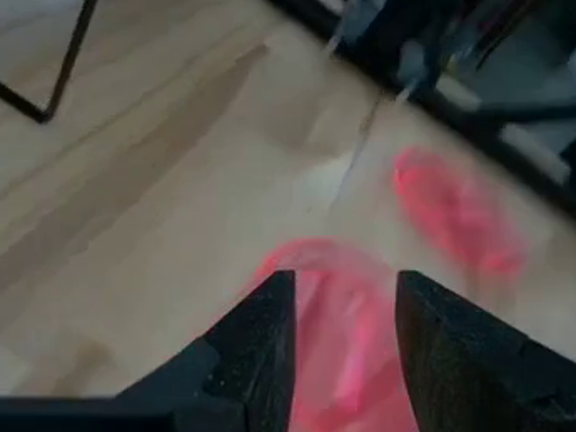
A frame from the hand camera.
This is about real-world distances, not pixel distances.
[INFO] the point at (124, 150) / the point at (45, 169) distance: 2 in
[INFO] depth of the point at (124, 150): 14 in
[INFO] est. distance the point at (176, 162) to the point at (298, 119): 6 in
[INFO] the point at (45, 169) depth value: 12 in
[INFO] which nearer the point at (157, 319) or the point at (246, 32): the point at (157, 319)
[INFO] direct distance the point at (157, 319)–the point at (261, 30): 16 in
[INFO] depth of the point at (261, 30): 23 in
